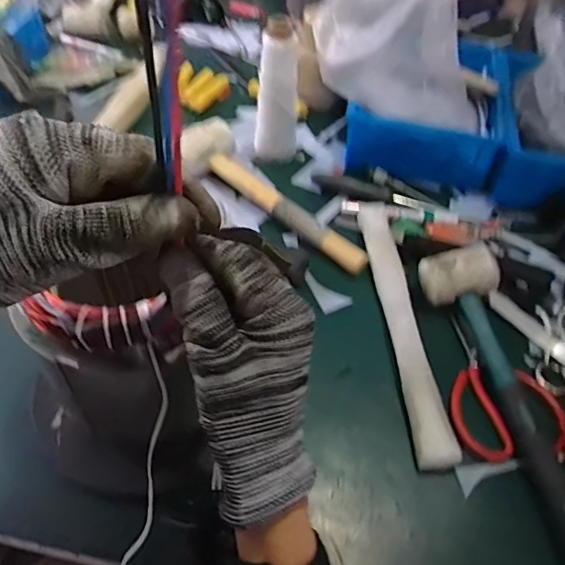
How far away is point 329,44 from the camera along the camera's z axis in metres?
0.638

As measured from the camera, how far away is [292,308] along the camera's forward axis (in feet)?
0.756

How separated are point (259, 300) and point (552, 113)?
520 millimetres

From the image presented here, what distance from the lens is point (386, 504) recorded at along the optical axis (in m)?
0.377

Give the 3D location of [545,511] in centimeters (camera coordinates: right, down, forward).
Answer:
(21.5, 18.7, 39.8)

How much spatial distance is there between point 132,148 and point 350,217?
16.41 inches

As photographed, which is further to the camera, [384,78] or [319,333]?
[384,78]

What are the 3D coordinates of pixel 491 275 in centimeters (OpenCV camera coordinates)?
(20.6, -0.7, 48.0)

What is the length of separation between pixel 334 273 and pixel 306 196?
0.145 metres

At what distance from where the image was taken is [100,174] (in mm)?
188

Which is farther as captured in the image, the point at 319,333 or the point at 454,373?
the point at 319,333

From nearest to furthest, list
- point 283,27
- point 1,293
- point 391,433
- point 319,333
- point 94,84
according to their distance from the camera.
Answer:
point 1,293 < point 391,433 < point 319,333 < point 283,27 < point 94,84

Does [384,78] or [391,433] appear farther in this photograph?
[384,78]

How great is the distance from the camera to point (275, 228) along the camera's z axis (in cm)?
57.3

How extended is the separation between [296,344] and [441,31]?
531 mm

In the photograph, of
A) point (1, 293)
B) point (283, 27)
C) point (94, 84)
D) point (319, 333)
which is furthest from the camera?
point (94, 84)

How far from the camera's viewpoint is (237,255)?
0.230 meters

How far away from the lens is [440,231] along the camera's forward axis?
22.50 inches

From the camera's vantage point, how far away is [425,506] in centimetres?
39.1

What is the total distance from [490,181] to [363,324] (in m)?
0.282

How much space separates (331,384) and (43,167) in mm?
346

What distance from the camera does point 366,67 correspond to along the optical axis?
63.1 centimetres

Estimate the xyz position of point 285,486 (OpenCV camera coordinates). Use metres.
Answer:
(0.001, 0.093, 0.222)
